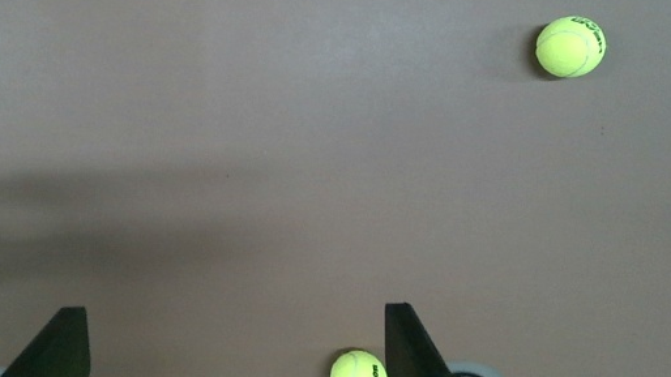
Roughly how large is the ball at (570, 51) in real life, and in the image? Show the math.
Physical size: about 6.4 cm
Edge pixels: (570, 17), (570, 77)
Size in the image = 77 - 17 = 60 px
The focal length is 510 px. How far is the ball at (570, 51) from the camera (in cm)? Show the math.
Depth = focal length * physical size / size in the image = 510 * 6.4 / 60 = 54.4 cm
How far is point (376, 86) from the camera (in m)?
0.594
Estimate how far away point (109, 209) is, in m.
0.614
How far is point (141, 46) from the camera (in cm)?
59.7
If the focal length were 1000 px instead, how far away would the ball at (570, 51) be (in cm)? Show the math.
Depth = focal length * physical size / size in the image = 1000 * 6.4 / 60 = 106.7 cm
